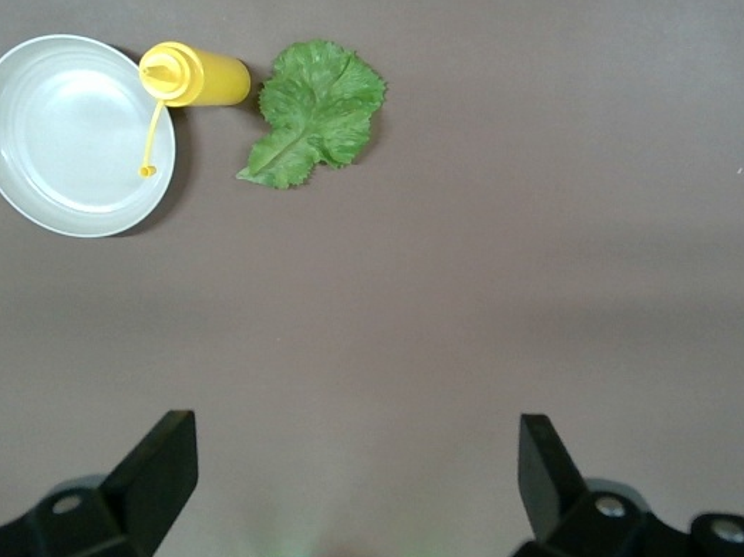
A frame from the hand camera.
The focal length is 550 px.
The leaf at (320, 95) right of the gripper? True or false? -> false
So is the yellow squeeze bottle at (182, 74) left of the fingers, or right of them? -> left
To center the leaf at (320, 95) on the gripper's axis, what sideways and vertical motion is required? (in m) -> left by 0.061 m and up by 0.143 m
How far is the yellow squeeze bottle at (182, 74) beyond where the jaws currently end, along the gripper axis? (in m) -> 0.253 m
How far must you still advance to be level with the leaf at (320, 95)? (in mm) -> 387 mm
